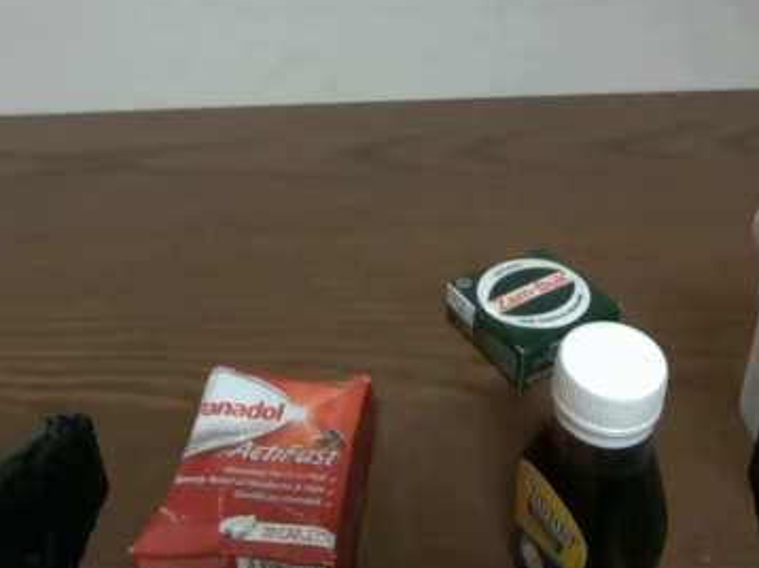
[request] If you pan a magnifier downward starting at the photo's top edge, which of the bottle at (590, 516) or the white cap at (609, 380) does it pass over first?
[reply] the white cap
[request] Which way should the small green box at (520, 299) be pushed to move it toward the middle of the photo, left or right?
[reply] left
